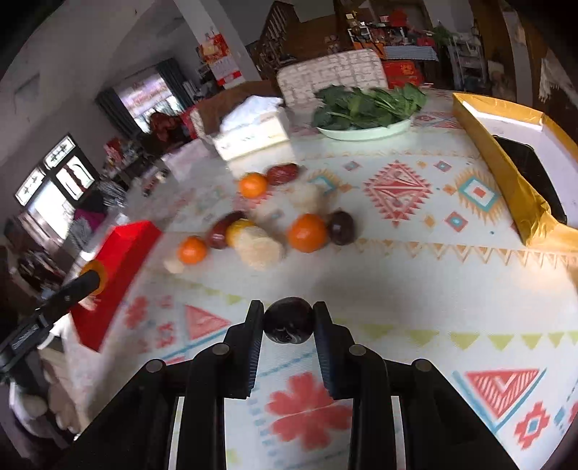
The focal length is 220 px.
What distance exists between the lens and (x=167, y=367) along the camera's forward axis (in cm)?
6.8

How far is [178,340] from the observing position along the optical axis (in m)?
0.184

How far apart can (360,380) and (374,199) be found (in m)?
0.179

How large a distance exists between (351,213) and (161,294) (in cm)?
23.7

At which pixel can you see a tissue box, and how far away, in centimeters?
[253,137], 37.6 centimeters

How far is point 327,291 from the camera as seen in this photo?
16.3 centimetres

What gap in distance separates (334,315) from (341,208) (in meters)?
0.111

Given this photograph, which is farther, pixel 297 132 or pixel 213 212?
pixel 297 132

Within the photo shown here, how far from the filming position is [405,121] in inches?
9.70

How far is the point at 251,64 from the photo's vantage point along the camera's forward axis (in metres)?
2.030

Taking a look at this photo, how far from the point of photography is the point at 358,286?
0.507 feet

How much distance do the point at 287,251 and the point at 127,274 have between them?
0.855ft

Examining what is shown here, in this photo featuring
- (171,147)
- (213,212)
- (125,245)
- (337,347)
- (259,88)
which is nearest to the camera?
(337,347)

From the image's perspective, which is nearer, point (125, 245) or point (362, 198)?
point (362, 198)

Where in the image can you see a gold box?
(506, 174)

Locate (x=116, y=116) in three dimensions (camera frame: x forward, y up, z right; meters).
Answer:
(3.477, 3.253, -4.121)

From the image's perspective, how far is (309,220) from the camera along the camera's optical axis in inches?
6.81

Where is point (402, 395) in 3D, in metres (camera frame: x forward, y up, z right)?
(0.059, -0.052, 0.042)

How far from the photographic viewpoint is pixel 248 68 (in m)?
2.013
